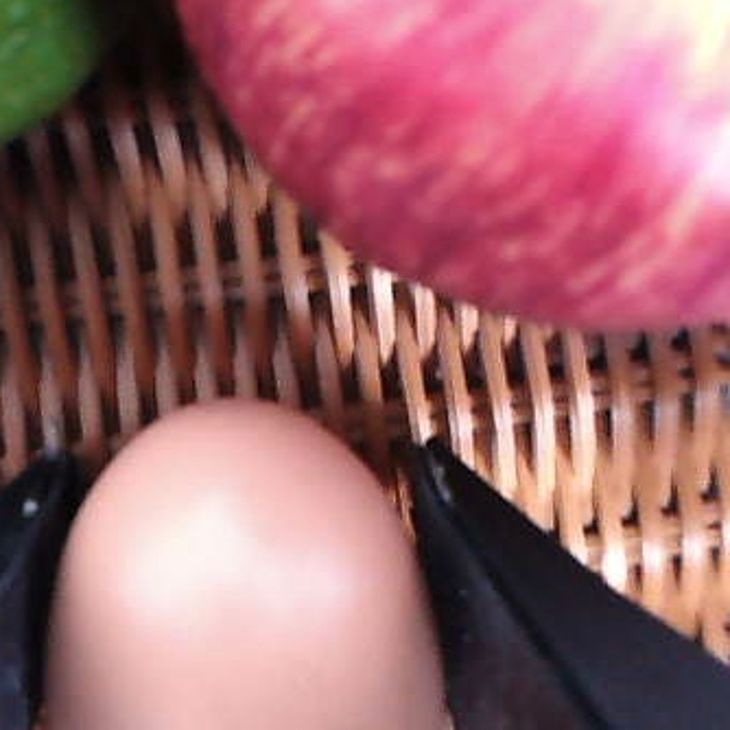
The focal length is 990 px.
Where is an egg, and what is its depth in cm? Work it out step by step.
Pixel: (239, 617)
Edge pixels: (57, 582), (422, 582)
Size in the image = 422 - 57 = 365 px
Actual size: about 3.8 cm
Distance from the camera = focal length * actual size / size in the image = 990 * 3.8 / 365 = 10.3 cm
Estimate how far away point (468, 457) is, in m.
0.13
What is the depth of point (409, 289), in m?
0.12
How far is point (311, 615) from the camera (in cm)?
9.4
